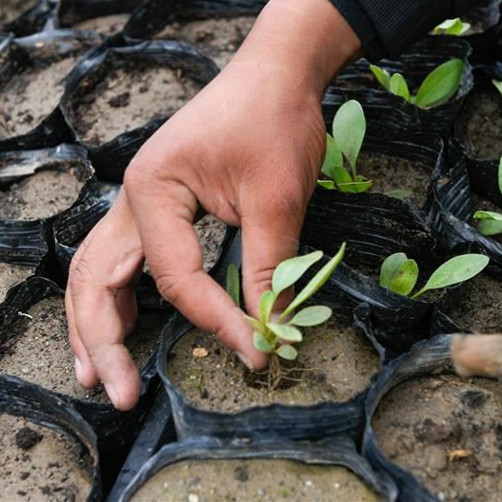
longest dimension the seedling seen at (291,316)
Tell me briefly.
Physically, the seedling seen at (291,316) is about 6.3 cm in length.
